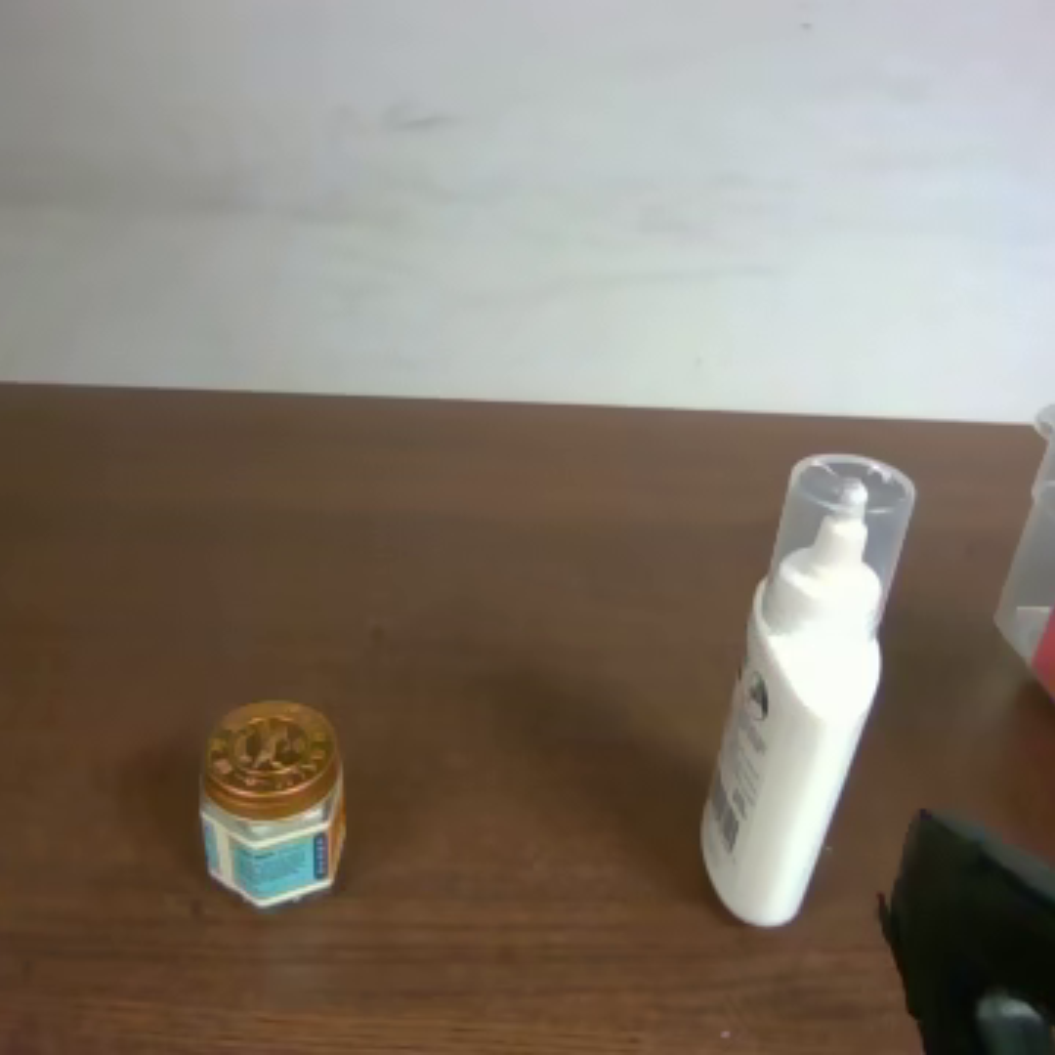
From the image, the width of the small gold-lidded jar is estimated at 4.0 centimeters.
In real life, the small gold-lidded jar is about 6.0 centimeters long.
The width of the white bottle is 3.2 centimeters.
